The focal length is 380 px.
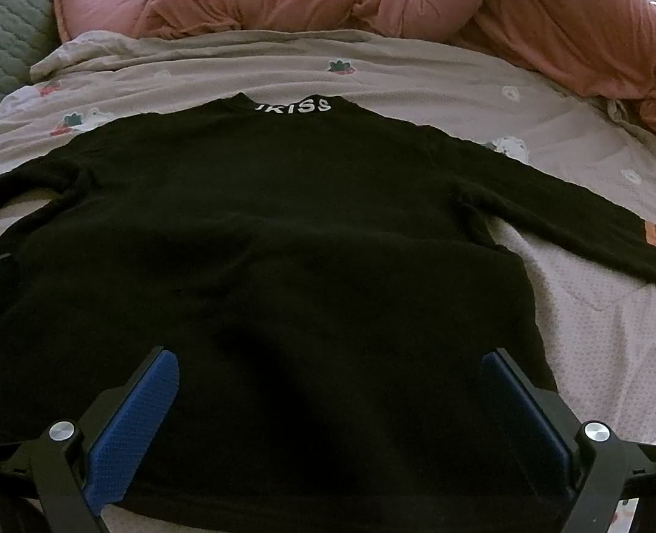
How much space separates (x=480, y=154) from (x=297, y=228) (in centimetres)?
25.6

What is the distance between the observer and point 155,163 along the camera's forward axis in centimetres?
34.2

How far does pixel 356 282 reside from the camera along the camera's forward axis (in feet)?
0.709

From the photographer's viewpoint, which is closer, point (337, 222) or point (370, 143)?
point (337, 222)

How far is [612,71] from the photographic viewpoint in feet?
1.461

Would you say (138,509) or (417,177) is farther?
(417,177)

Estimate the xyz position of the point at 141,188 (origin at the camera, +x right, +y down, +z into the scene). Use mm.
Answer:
(-172, -70, 308)

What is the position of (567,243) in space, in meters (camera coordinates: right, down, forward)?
(0.209, -0.018, 0.277)

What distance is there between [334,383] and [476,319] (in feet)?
0.298

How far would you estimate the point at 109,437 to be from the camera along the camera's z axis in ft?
0.222

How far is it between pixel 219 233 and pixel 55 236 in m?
0.147

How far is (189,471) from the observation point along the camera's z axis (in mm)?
151

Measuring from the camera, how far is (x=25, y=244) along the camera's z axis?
23.4 centimetres

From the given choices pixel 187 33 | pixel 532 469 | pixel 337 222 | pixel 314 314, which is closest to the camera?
pixel 532 469

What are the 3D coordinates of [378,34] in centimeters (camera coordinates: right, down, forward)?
(9.5, -43.1, 59.4)

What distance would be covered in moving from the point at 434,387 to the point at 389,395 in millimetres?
25

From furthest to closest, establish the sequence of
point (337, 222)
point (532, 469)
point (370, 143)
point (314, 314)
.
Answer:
point (370, 143) > point (337, 222) > point (314, 314) > point (532, 469)

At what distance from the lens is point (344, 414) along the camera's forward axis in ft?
0.555

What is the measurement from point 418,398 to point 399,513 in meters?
0.060

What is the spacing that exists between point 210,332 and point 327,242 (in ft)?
0.297

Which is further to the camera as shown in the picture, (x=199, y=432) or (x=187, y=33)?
(x=187, y=33)

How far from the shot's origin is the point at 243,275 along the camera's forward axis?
0.219m

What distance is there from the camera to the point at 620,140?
1.477 ft
